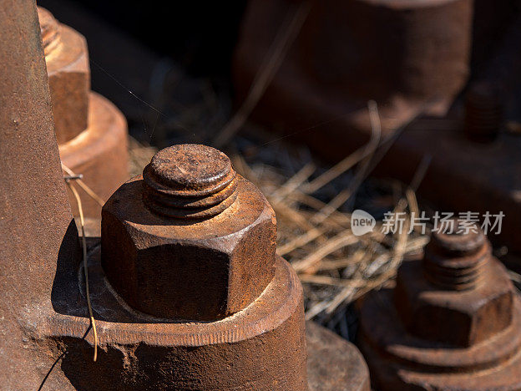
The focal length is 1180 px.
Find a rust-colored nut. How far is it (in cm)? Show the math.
Location: (189, 236)
Opposite edges: (102, 216), (274, 258)
Apparent size = sqrt((274 - 102)^2 + (258 - 216)^2) = 177 px
True size ≈ 4.9 cm
Depth = focal length * true size / apparent size = 1180 * 4.9 / 177 = 32.7 cm
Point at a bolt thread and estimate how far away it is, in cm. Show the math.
Location: (189, 182)
Opposite edges: (144, 184), (236, 180)
Apparent size = sqrt((236 - 144)^2 + (184 - 180)^2) = 92 px
True size ≈ 2.5 cm
Depth = focal length * true size / apparent size = 1180 * 2.5 / 92 = 32.1 cm
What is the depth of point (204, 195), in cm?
32.2
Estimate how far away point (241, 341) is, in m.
0.329
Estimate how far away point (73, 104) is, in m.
0.438
